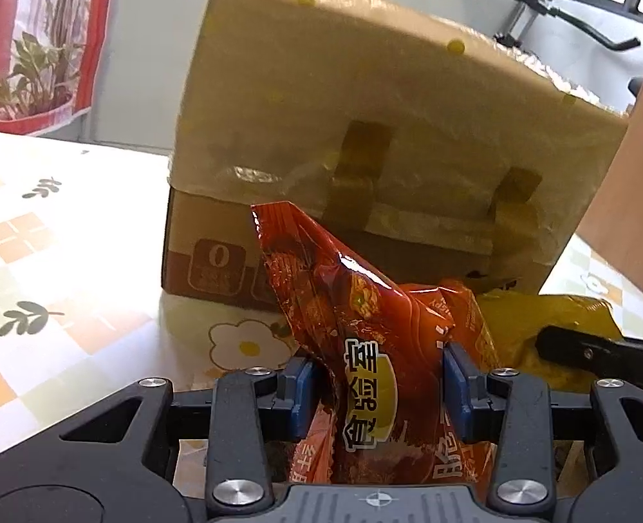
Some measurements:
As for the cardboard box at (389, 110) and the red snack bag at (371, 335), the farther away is the cardboard box.
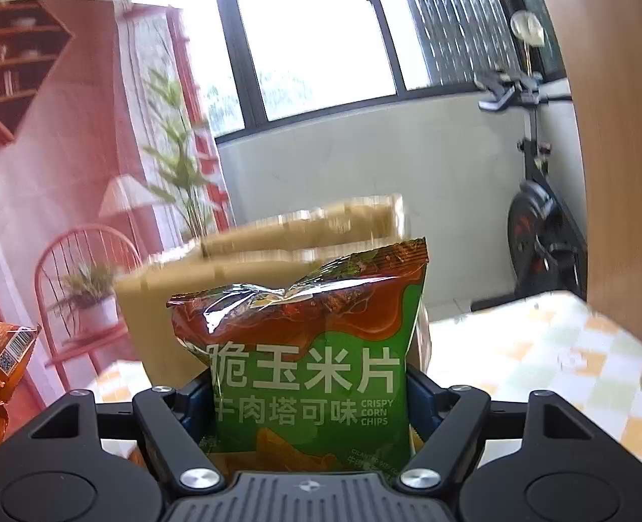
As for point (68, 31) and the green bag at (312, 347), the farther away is point (68, 31).
